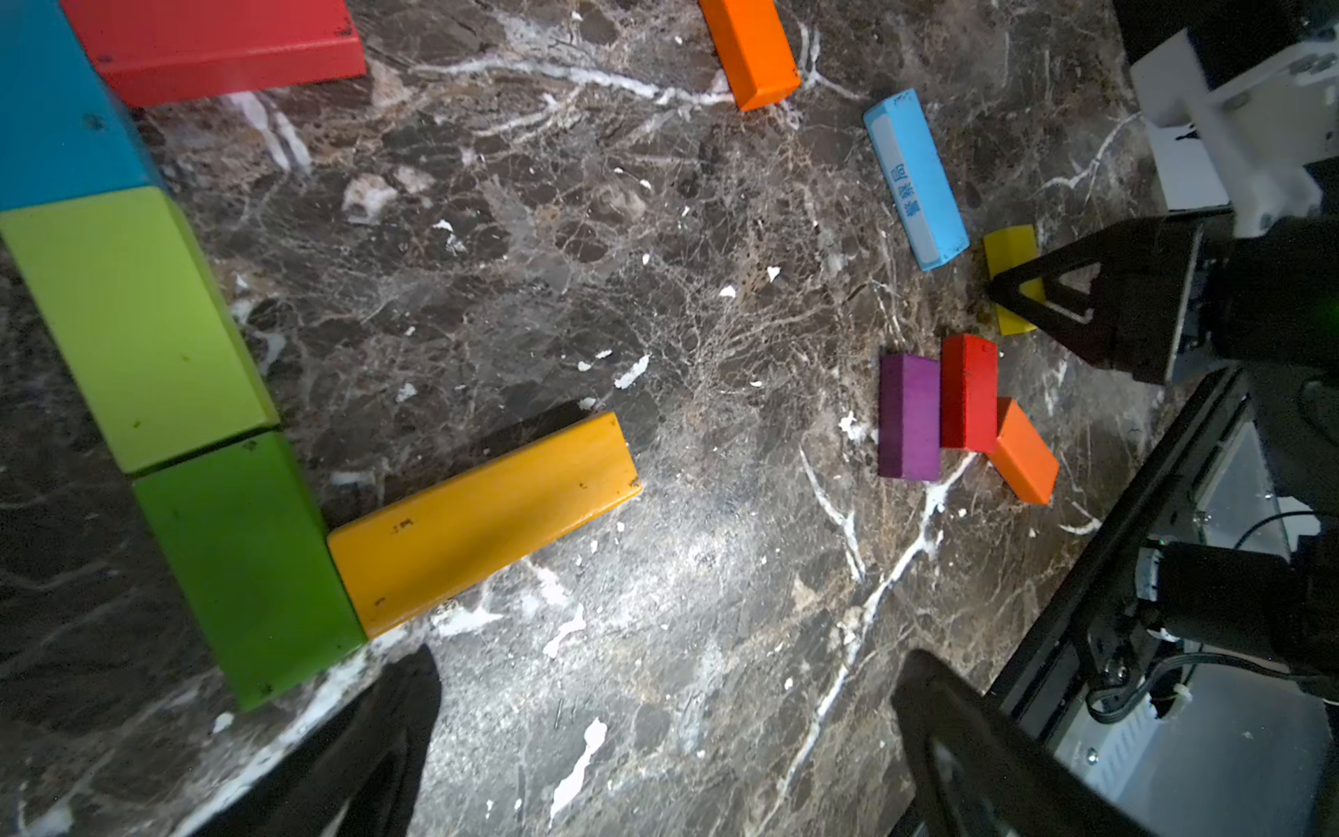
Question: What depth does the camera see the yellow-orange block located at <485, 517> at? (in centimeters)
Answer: That's 14.3 centimeters.

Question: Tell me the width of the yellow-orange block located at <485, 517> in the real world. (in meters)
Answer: Roughly 0.030 meters.

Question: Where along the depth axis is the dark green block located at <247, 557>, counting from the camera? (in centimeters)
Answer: About 11.9 centimeters.

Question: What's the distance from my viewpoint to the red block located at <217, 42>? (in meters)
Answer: It's 0.123 meters away.

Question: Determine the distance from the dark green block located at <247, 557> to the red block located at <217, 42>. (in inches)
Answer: Around 5.0 inches, point to point.

